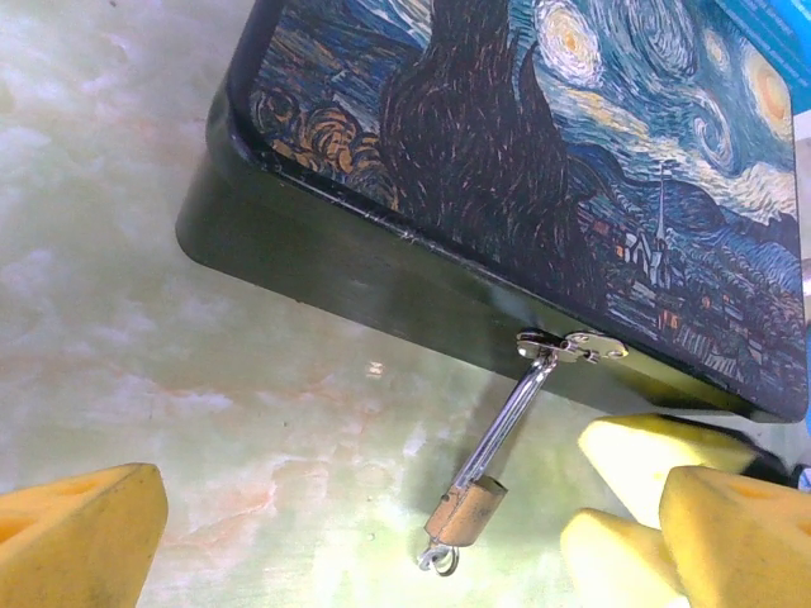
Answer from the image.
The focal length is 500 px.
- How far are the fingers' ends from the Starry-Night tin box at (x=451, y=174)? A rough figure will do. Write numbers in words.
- seven centimetres
